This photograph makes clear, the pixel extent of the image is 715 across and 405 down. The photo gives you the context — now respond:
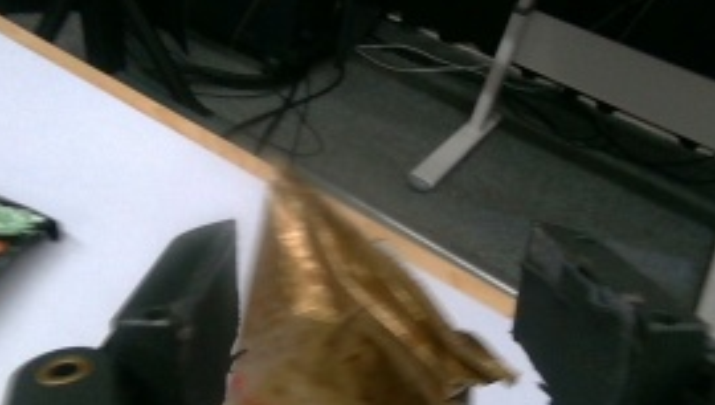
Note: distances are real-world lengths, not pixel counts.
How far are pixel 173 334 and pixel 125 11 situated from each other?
5.454ft

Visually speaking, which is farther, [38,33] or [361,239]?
[38,33]

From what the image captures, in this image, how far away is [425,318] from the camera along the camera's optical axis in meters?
0.161

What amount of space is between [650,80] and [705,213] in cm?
50.1

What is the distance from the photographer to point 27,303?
0.332m

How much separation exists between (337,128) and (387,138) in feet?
0.496

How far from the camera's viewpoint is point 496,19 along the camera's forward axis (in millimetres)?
2091

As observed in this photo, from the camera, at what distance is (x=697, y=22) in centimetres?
153.4

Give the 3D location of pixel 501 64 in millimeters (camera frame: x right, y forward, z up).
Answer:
(393, 1638, 376)

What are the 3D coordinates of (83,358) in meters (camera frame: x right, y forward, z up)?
(-0.032, 0.064, -0.018)

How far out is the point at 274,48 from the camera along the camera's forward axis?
1.700 m

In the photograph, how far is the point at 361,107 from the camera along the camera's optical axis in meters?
1.824

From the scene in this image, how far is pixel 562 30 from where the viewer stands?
1564mm

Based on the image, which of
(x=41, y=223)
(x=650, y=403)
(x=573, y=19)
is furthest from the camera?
(x=573, y=19)

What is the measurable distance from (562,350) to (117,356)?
0.062 metres

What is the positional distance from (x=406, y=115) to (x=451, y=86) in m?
0.287

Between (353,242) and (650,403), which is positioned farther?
(353,242)

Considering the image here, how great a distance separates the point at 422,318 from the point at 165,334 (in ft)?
0.345

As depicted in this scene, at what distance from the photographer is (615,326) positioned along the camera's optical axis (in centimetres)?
7.3

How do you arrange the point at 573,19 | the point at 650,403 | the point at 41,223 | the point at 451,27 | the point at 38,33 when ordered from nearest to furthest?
the point at 650,403 → the point at 41,223 → the point at 38,33 → the point at 573,19 → the point at 451,27

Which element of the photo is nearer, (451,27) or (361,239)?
(361,239)

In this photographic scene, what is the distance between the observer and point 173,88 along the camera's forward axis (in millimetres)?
1590

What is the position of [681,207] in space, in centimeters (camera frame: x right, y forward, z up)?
(94.9, 174.9, -1.9)
